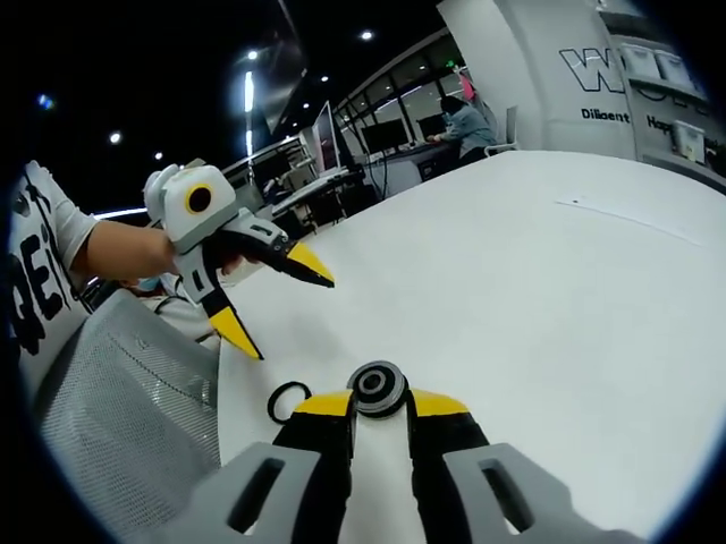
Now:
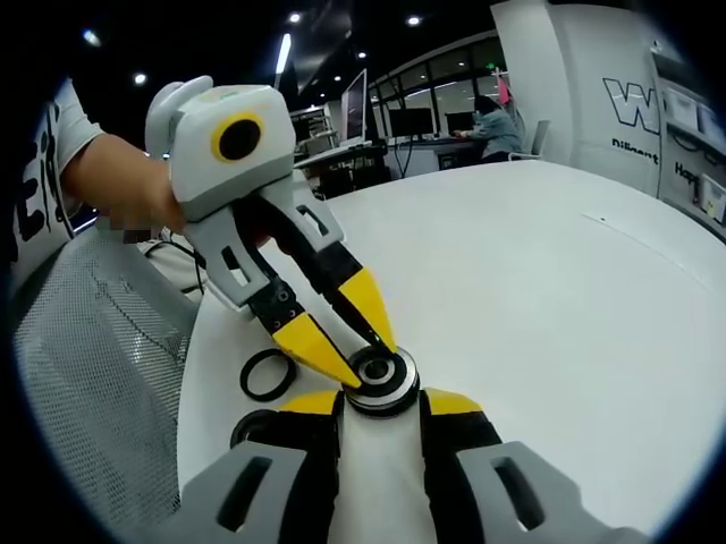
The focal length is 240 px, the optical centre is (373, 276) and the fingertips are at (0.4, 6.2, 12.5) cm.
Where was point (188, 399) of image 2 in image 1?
[226, 435]
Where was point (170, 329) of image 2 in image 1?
[192, 376]
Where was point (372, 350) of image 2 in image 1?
[368, 367]
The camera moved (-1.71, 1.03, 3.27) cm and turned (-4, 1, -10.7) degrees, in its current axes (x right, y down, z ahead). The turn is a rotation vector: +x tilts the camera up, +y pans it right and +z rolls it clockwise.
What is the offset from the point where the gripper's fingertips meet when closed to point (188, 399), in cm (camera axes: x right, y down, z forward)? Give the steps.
Same point in image 1: (226, 435)
Lens distortion: too large to triangulate
Estimated depth ≈ 13.1 cm
Right of the camera ≈ -14.9 cm
Down from the camera ≈ 9.9 cm
Offset = (right, down, depth) − fingertips = (-14.9, 9.9, 13.1) − (0.4, 6.2, 12.5) = (-15.3, 3.7, 0.6) cm
If I closed now, would that point be between the fingertips? no
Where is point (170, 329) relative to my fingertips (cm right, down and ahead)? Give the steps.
Same point in image 1: (192, 376)
Lens distortion: too large to triangulate
Estimated depth ≈ 19.8 cm
Right of the camera ≈ -23.5 cm
Down from the camera ≈ 6.1 cm
Offset = (right, down, depth) − fingertips = (-23.5, 6.1, 19.8) − (0.4, 6.2, 12.5) = (-23.9, -0.1, 7.3) cm
If I closed now, would that point be between the fingertips? no
